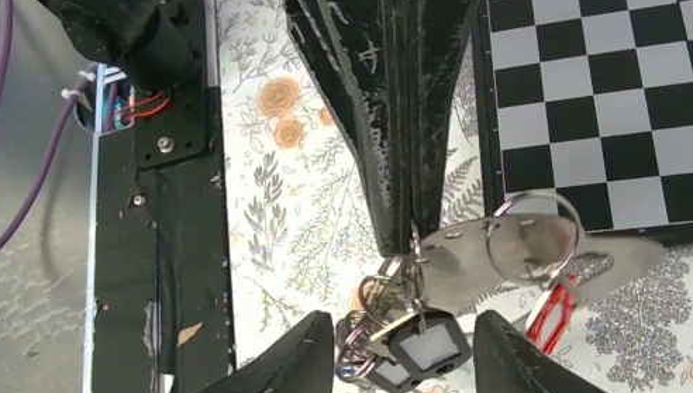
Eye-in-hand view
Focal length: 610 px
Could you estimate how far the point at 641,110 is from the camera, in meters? 0.426 m
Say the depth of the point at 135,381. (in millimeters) 483 mm
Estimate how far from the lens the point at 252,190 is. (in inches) 20.7 in
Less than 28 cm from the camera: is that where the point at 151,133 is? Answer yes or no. no
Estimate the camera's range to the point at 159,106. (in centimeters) 58.1 cm
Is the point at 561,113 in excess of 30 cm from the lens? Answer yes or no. yes
